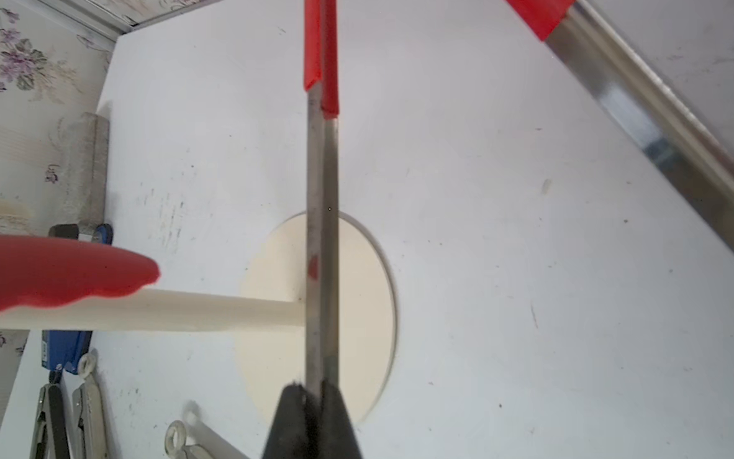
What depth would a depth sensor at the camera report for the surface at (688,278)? Looks like 20.3 centimetres.
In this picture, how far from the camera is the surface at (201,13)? The surface at (201,13) sits about 45.4 centimetres away.
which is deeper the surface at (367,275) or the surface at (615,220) The surface at (367,275), it's more distant.
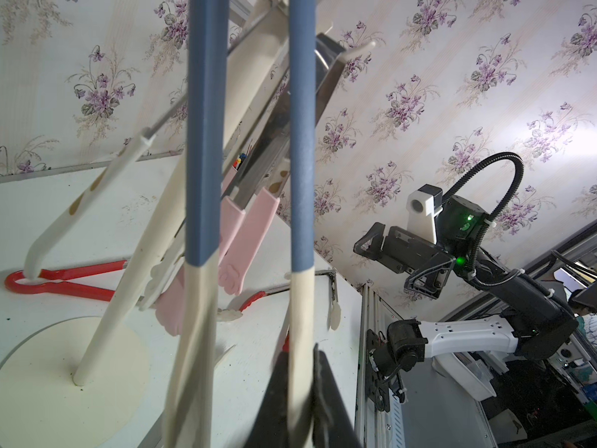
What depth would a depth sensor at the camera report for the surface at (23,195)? Looks like 38.6 centimetres.
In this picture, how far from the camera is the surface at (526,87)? The surface at (526,87) sits about 65.5 centimetres away.
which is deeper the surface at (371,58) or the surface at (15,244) The surface at (371,58), it's more distant.
